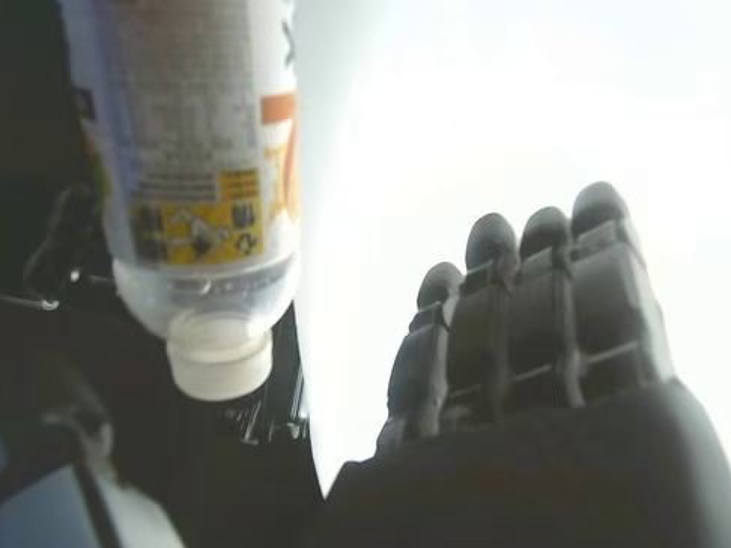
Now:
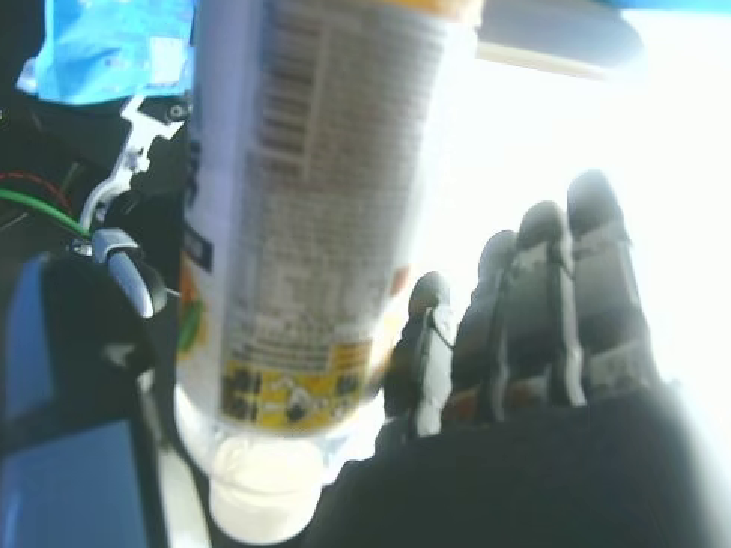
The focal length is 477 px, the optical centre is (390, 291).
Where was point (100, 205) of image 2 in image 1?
out of view
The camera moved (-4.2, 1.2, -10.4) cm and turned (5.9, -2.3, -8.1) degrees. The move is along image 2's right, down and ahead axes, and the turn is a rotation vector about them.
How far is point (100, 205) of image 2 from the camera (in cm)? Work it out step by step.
Same point in image 1: out of view, so can't triangulate
Estimated depth ≈ 40.4 cm
